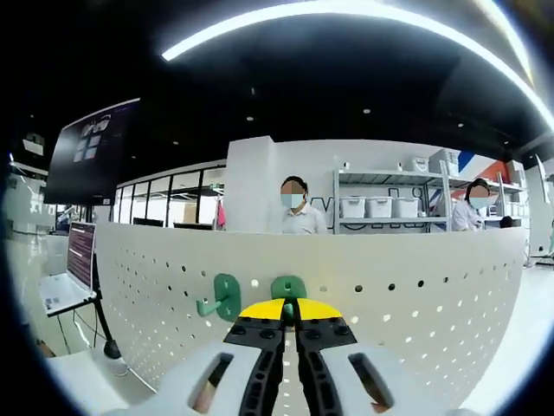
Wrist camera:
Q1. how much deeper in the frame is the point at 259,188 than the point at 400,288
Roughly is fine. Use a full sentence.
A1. Measured from the camera, the point at 259,188 sits behind the point at 400,288 by 2.5 metres.

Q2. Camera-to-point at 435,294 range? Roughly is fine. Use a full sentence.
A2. From where the picture was taken, the point at 435,294 is about 0.1 metres away.

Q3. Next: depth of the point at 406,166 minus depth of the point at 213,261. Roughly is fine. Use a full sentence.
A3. From the camera, the point at 406,166 is more distant than the point at 213,261 by 2.0 metres.

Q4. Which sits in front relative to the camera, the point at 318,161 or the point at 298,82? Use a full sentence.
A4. From the camera's viewpoint, the closer of the point at 318,161 and the point at 298,82 is the point at 298,82.

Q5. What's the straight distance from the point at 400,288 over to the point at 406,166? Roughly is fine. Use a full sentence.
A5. The Euclidean distance from the point at 400,288 to the point at 406,166 measures 2.7 metres.

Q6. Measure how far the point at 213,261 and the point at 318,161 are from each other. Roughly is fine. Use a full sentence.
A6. The actual distance between the point at 213,261 and the point at 318,161 is close to 2.7 metres.

